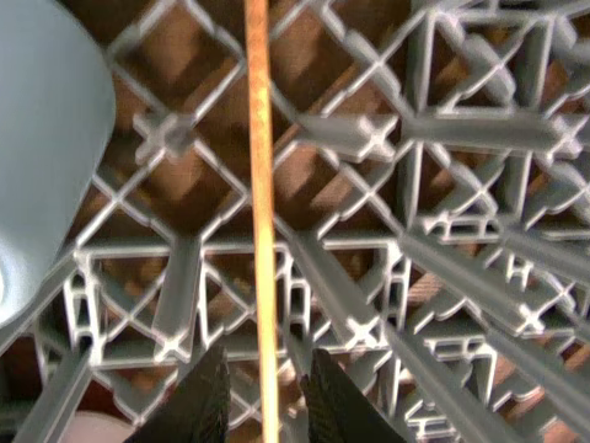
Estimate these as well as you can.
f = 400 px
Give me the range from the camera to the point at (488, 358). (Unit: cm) 22.4 cm
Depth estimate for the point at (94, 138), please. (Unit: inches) 4.7 in
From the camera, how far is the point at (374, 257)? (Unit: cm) 20.4 cm
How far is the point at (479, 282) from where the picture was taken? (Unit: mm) 144 mm
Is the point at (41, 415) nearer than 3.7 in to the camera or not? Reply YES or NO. NO
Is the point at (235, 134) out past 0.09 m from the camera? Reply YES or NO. YES
